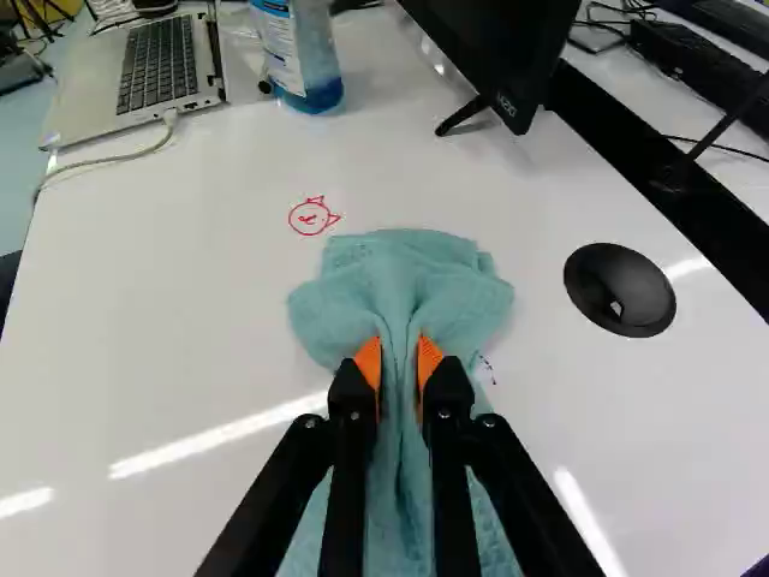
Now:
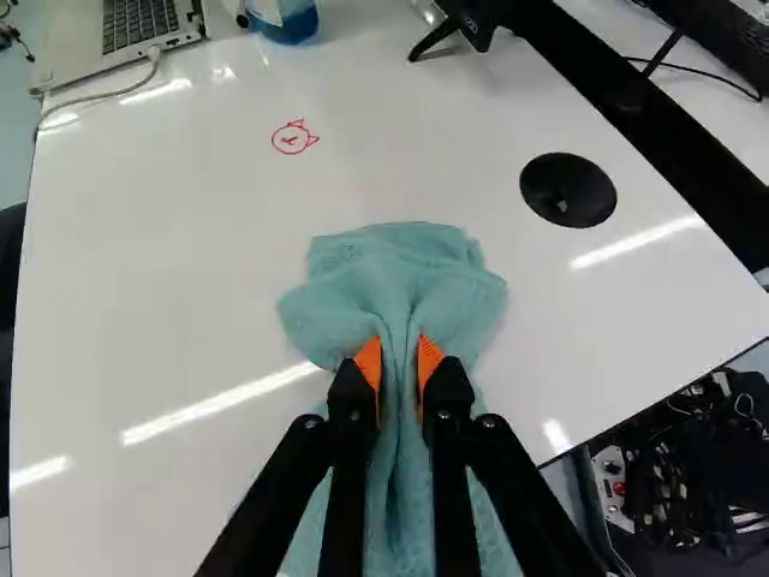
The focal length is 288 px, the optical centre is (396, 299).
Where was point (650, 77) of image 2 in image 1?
[697, 159]
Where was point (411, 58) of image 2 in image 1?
[439, 132]
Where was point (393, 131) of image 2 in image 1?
[420, 212]
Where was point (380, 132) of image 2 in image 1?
[405, 213]
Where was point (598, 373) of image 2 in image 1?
[677, 536]
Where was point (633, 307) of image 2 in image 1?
[710, 443]
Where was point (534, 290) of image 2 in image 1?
[592, 418]
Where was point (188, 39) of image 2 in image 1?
[206, 103]
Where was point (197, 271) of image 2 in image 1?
[191, 376]
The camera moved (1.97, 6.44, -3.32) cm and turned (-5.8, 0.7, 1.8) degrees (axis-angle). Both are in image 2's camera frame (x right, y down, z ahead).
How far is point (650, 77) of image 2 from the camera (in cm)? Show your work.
In image 1: (697, 159)
Lens distortion: too large to triangulate
Depth ≈ 32.6 cm
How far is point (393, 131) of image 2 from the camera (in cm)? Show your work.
In image 1: (420, 212)
Lens distortion: small
Corrected for the turn = (420, 212) rotated by (5.8, -0.7, -1.8) degrees = (414, 178)
Shift in y = 178 − 131 = 47 px
Pixels from centre = 178 − 299 = -121 px
Depth = (focal length × move down − pixels from centre × move ahead) / shift = (288 × 6.44 − (-121) × (-3.32)) / 47 = (1854.72 − 401.72) / 47 = 1453 / 47 = 30.9 cm
